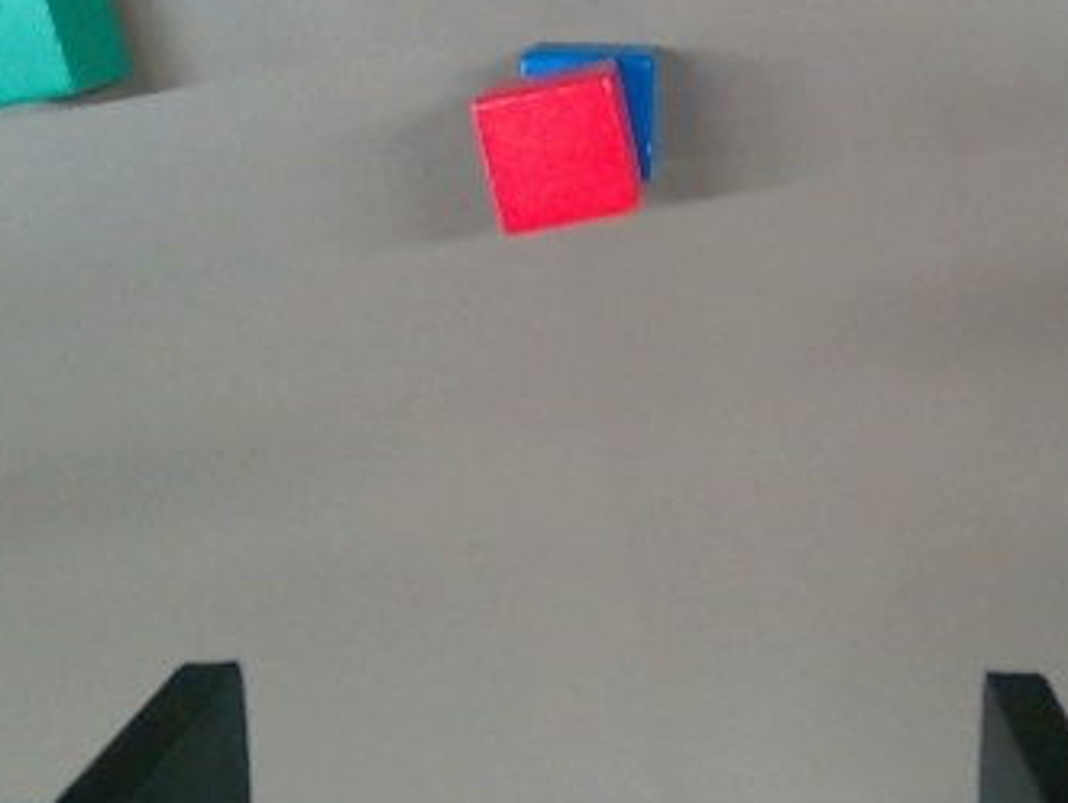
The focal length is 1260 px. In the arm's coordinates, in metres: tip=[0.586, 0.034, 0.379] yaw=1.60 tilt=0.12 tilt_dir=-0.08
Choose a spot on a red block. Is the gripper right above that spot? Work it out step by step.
Red block: pixel (555, 131)
Going straight down, the gripper lands at: (686, 181)
Error right in the image: about -0.043 m
Error up in the image: about 0.035 m
Image right, in the arm's axes = (cos(yaw), sin(yaw)) = (cos(1.60), sin(1.60)) = (-0.029, 1.000)
Image up, in the arm's axes = (-sin(yaw), cos(yaw)) = (-1.000, -0.029)
Move = error right * image right + error up * image up = -0.043 * (-0.029, 1.000) + 0.035 * (-1.000, -0.029) = (-0.034, -0.044) m
Goal = tip + move = (0.586, 0.034) + (-0.034, -0.044) = (0.552, -0.010) m
Distance to move = sqrt((-0.034)^2 + (-0.044)^2) = 0.056 m
Lined up (within 0.02 m)? 0.056 >= 0.02, so no
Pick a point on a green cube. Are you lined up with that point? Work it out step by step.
Green cube: pixel (24, 33)
Going straight down, the gripper lands at: (686, 181)
Error right in the image: about -0.248 m
Error up in the image: about 0.067 m
Image right, in the arm's axes = (cos(yaw), sin(yaw)) = (cos(1.60), sin(1.60)) = (-0.029, 1.000)
Image up, in the arm's axes = (-sin(yaw), cos(yaw)) = (-1.000, -0.029)
Move = error right * image right + error up * image up = -0.248 * (-0.029, 1.000) + 0.067 * (-1.000, -0.029) = (-0.060, -0.250) m
Goal = tip + move = (0.586, 0.034) + (-0.060, -0.250) = (0.526, -0.216) m
Distance to move = sqrt((-0.060)^2 + (-0.250)^2) = 0.257 m
Lined up (within 0.02 m)? 0.257 >= 0.02, so no
